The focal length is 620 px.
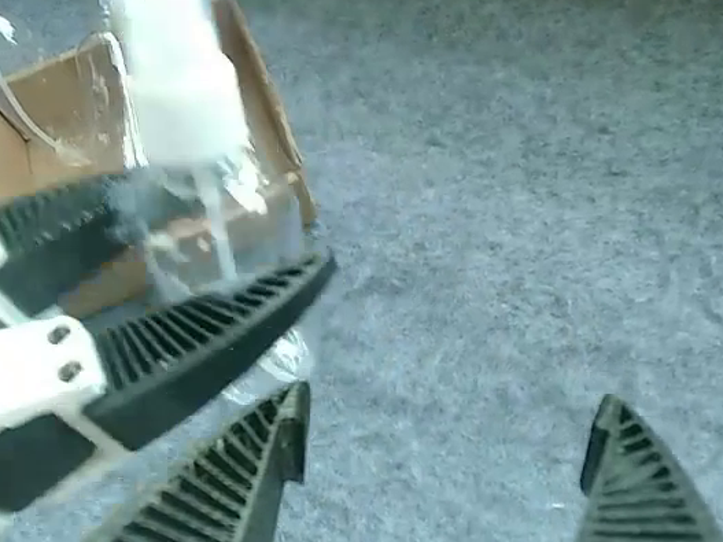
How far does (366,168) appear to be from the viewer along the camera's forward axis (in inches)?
13.24

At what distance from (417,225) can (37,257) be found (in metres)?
0.193

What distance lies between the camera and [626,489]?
9.5 centimetres

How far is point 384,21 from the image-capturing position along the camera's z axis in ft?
1.267

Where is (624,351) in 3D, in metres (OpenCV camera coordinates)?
(0.113, 0.035, 0.266)

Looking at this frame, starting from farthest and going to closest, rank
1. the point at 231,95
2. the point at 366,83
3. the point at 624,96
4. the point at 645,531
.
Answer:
the point at 366,83 > the point at 624,96 > the point at 231,95 > the point at 645,531

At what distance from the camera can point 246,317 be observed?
0.458 ft

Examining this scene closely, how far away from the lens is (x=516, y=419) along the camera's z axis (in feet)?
0.857

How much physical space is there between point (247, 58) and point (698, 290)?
0.259 metres

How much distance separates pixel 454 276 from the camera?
29.7 centimetres

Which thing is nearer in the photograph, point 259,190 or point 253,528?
point 253,528

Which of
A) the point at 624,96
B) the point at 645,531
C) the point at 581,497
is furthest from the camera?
the point at 624,96

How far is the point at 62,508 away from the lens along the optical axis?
0.903ft

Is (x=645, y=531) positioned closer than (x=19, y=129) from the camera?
Yes

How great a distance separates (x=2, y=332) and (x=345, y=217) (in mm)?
211

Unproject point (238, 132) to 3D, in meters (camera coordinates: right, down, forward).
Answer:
(-0.026, -0.030, 0.132)

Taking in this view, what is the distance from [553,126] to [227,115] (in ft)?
0.792

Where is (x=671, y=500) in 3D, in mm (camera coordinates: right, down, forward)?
(46, 34, 91)

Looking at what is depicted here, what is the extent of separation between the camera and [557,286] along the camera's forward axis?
286 mm

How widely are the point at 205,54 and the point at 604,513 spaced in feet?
0.350

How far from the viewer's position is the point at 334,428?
272 mm

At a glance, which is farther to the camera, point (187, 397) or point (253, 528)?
point (187, 397)

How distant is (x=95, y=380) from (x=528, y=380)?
194mm
